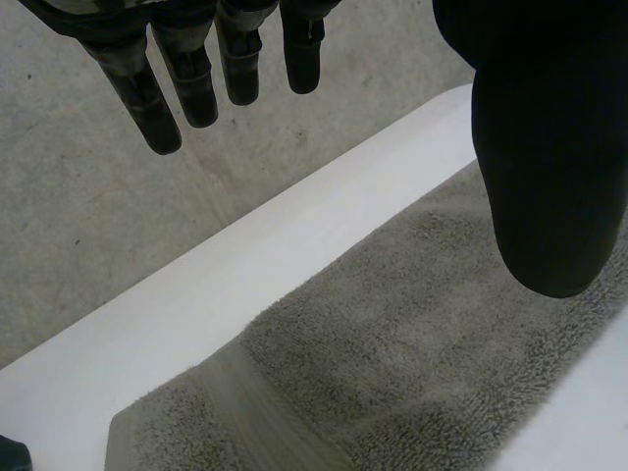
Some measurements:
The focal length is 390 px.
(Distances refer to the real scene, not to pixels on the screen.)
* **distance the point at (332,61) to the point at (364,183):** 34.7 centimetres
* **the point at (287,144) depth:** 72.9 centimetres
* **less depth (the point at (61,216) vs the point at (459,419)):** The point at (459,419)
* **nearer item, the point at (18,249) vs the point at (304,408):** The point at (304,408)
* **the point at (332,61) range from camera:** 76.5 centimetres
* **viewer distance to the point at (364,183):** 55.4 centimetres
